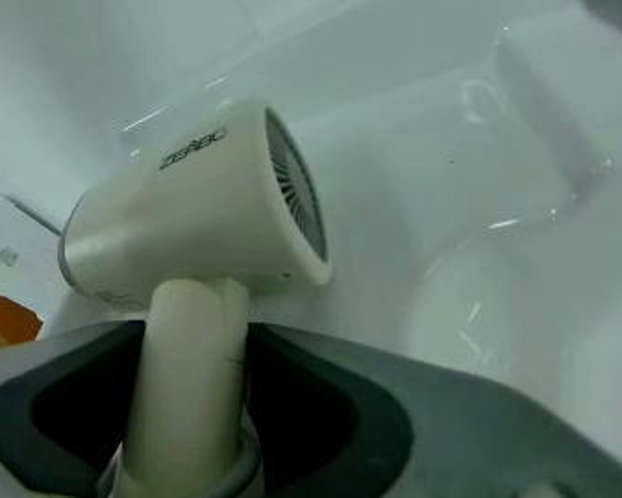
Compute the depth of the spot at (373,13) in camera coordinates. Close to 0.129 meters.
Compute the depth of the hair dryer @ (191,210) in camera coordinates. Close to 0.076 meters.
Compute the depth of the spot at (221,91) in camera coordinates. Close to 0.169 meters.
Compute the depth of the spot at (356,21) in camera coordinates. Close to 0.134 meters.
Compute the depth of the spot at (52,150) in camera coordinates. Close to 0.294 meters.
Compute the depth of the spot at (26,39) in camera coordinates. Close to 0.125 meters.
